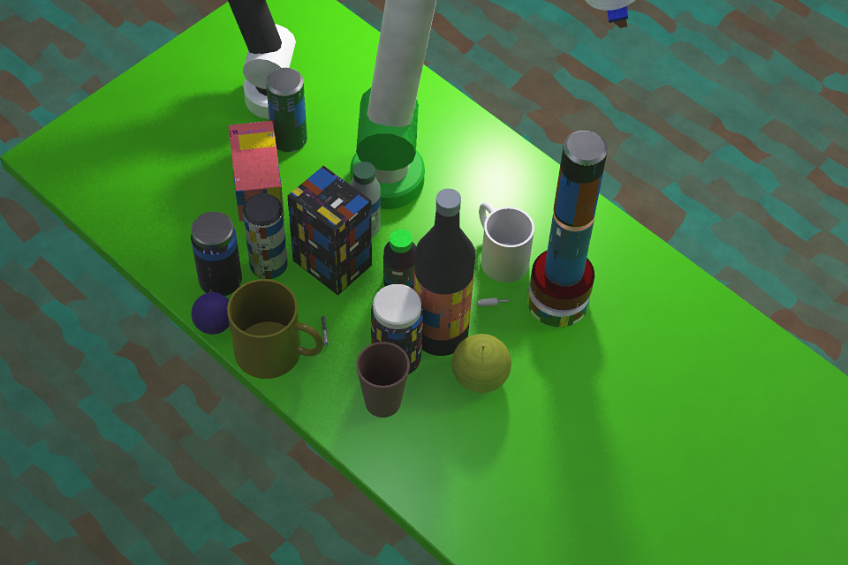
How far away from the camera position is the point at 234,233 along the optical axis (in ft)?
6.50

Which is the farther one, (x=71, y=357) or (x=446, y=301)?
(x=71, y=357)

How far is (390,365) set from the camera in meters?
1.94

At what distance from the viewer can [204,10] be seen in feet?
11.04

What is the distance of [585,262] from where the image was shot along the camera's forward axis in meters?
1.97

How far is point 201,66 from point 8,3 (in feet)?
4.13

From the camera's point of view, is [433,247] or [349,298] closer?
[433,247]

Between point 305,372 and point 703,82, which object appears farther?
point 703,82

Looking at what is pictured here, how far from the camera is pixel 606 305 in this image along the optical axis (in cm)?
206.3

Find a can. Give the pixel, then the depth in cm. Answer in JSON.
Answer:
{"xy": [287, 109], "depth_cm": 211.5}

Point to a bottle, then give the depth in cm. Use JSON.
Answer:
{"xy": [399, 259], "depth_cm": 200.0}

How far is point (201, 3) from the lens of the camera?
337.4cm

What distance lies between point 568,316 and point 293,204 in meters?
0.40

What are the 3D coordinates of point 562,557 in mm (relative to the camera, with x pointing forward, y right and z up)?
(1851, 172, -341)

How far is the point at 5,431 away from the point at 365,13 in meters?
1.25

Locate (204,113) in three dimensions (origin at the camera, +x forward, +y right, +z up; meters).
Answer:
(2.239, -0.329, 0.254)

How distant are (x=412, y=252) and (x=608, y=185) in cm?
118.7

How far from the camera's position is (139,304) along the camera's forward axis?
2919 millimetres

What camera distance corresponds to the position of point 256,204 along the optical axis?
197.9 centimetres
